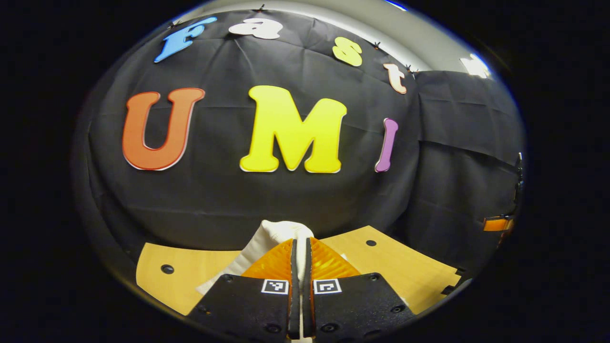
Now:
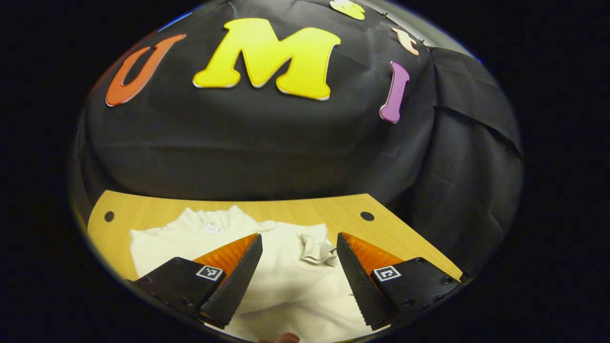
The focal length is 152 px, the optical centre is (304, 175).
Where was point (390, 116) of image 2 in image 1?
[382, 167]
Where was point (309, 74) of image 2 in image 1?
[326, 153]
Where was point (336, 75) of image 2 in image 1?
[344, 148]
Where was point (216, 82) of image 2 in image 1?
[260, 167]
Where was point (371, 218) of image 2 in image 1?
[374, 244]
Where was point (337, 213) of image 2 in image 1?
[349, 244]
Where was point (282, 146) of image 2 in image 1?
[310, 208]
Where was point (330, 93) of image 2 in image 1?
[341, 165]
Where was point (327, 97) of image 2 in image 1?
[339, 169]
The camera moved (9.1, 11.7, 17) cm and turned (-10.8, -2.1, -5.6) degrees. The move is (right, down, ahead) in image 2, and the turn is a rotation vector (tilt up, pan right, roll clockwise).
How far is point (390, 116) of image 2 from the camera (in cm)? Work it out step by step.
In image 1: (382, 167)
Lens distortion: too large to triangulate
Depth by eye ≈ 44.7 cm
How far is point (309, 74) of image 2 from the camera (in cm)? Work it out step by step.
In image 1: (326, 153)
Lens distortion: too large to triangulate
Depth by eye ≈ 30.4 cm
